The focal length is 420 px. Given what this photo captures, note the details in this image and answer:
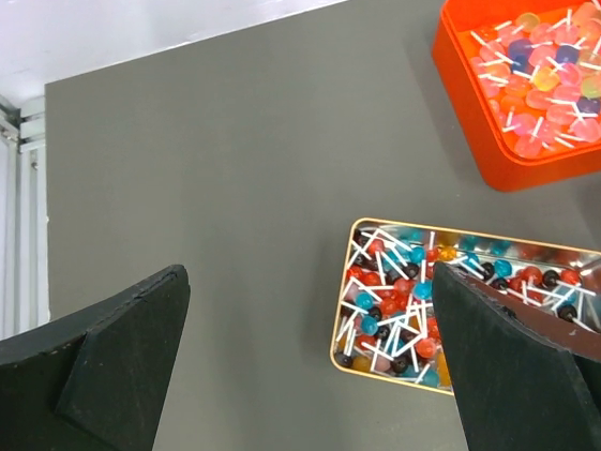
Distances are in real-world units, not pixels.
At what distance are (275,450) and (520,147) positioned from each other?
1.087 ft

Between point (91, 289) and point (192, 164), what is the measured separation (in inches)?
5.91

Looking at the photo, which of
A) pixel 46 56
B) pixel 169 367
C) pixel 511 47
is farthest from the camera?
pixel 46 56

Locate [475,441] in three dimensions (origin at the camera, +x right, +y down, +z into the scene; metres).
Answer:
(0.046, 0.057, 0.110)

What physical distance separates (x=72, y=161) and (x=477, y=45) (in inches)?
17.09

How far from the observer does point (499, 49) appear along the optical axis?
41.0 centimetres

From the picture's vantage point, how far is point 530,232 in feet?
1.17

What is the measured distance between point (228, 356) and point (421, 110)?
29.1 cm

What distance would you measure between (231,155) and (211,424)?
0.794 feet

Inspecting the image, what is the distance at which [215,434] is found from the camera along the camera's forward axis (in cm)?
33.1

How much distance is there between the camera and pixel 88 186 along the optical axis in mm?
423

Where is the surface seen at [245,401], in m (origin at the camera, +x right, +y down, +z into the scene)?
(-0.044, 0.141, 0.337)

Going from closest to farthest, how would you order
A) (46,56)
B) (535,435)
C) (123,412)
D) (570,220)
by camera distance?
(535,435) < (123,412) < (570,220) < (46,56)

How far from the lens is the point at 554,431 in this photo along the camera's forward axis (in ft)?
0.24

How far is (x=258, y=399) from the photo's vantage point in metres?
0.34

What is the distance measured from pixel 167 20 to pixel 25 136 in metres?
0.21

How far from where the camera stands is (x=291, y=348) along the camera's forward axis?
0.35 m

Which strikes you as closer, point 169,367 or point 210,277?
point 169,367

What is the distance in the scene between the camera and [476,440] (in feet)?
0.36

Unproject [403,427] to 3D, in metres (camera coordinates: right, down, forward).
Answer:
(0.078, 0.154, 0.317)

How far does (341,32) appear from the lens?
0.45m

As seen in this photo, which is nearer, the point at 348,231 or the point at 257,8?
the point at 348,231
